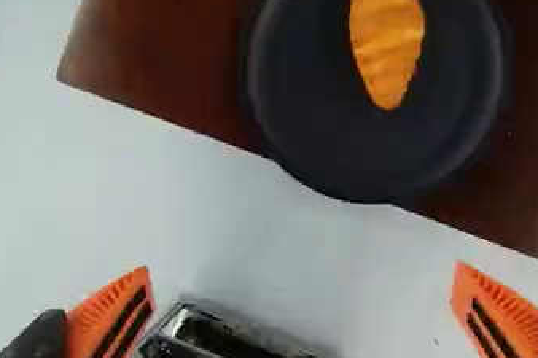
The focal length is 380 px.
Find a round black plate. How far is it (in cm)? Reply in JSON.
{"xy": [301, 80], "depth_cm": 36.7}
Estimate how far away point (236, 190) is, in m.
1.087
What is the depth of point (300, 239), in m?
1.096
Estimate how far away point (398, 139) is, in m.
0.368
